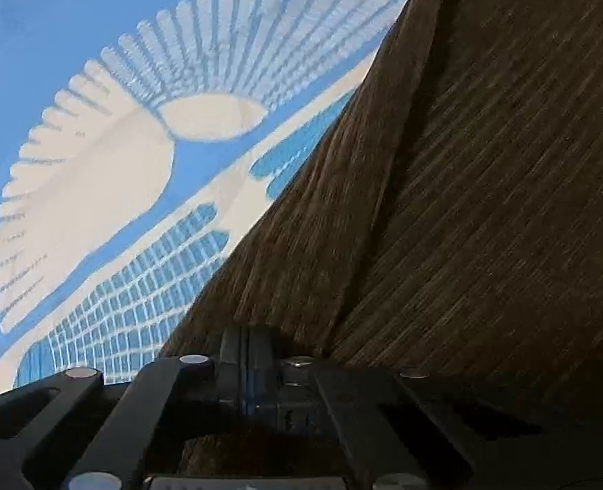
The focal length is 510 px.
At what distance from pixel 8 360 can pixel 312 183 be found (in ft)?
0.569

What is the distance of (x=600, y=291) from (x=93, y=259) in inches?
8.44

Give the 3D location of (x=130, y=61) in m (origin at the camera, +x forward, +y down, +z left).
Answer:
(0.294, -0.114, 0.105)

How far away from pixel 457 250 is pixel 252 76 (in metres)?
0.141

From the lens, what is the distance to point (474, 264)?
0.168 meters

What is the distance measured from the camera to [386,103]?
0.640 ft

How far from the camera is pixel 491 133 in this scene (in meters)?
0.186

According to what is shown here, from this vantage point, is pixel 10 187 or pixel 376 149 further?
pixel 10 187

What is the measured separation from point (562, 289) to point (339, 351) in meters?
0.077

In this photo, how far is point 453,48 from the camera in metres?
0.208

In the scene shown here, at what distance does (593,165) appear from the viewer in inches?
6.59

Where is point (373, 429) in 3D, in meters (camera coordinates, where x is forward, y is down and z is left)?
(0.075, 0.028, -0.011)

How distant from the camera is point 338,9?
0.833 ft

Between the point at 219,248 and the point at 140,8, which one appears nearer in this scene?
the point at 219,248

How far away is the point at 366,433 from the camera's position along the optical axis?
74 millimetres

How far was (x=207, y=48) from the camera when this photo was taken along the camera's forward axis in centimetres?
27.4

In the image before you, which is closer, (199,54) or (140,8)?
(199,54)
